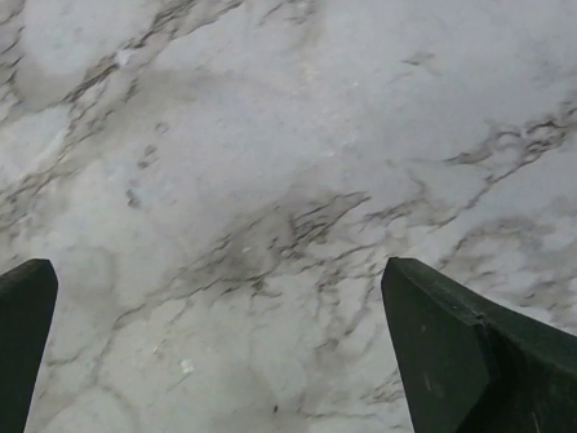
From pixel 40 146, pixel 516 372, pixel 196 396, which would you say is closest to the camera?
pixel 516 372

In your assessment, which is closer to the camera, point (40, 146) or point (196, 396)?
point (40, 146)

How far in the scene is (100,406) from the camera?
269 millimetres

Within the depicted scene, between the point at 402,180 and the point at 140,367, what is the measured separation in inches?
6.08

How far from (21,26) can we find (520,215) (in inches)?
9.85

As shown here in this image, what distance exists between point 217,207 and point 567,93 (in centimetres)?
17.3

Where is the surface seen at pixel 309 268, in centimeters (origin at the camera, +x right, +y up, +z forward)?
(0.9, -2.4, 27.0)

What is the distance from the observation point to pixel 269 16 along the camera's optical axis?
0.834 ft

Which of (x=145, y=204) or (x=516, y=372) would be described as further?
(x=145, y=204)

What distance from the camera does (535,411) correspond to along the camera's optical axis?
79 mm

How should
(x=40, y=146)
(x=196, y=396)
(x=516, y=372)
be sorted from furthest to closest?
(x=196, y=396) → (x=40, y=146) → (x=516, y=372)

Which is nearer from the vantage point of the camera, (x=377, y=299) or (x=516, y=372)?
(x=516, y=372)

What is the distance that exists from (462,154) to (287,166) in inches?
3.26

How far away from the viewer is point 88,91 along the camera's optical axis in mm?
251

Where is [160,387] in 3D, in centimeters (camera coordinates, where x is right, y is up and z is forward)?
(-6.3, -8.3, 27.1)

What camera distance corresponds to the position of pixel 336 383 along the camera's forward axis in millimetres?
277

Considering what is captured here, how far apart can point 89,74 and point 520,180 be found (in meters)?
0.21

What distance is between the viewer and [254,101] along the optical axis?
0.847 feet

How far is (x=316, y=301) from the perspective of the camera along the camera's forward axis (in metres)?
0.27

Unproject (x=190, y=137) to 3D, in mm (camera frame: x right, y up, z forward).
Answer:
(-46, 37, 258)

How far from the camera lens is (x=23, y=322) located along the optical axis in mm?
123

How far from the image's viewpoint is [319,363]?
0.904 ft

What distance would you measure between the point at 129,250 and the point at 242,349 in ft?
0.24
